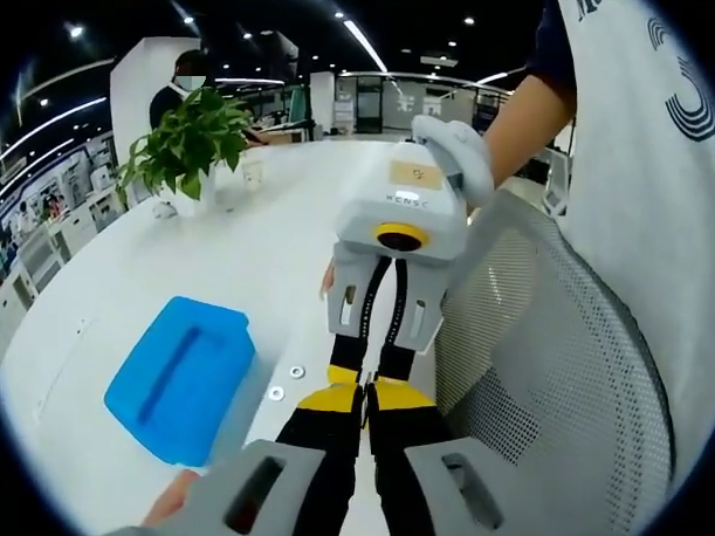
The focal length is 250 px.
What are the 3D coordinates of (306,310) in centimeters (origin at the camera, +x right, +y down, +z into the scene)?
(-6.5, 5.3, 30.1)

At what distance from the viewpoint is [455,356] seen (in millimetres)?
265

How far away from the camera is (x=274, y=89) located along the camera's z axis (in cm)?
472.5

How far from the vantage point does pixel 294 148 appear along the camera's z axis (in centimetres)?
135.1

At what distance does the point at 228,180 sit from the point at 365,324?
0.918 meters

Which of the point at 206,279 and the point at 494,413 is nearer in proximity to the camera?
the point at 494,413

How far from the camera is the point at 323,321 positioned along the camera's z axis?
0.942 feet

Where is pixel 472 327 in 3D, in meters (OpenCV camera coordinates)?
(0.138, 0.071, 0.267)

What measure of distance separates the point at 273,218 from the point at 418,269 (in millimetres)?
441

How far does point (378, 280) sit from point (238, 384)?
178 mm

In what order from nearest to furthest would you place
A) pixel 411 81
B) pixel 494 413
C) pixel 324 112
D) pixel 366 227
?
pixel 366 227 < pixel 494 413 < pixel 411 81 < pixel 324 112

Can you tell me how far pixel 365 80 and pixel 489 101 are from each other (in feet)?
9.890

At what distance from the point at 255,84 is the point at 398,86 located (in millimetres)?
3531

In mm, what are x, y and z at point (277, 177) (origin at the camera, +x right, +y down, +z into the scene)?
(-282, -322, 800)

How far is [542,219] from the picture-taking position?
200 mm

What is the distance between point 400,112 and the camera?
196.70 inches

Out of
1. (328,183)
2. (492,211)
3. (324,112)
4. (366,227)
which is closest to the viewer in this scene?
(366,227)

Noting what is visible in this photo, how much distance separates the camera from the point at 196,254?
41.1 cm

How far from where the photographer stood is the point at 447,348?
28.0cm

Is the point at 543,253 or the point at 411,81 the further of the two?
the point at 411,81

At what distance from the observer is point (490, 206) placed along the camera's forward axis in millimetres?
272

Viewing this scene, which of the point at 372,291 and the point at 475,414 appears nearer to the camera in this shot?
the point at 372,291

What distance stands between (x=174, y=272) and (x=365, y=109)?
20.261ft
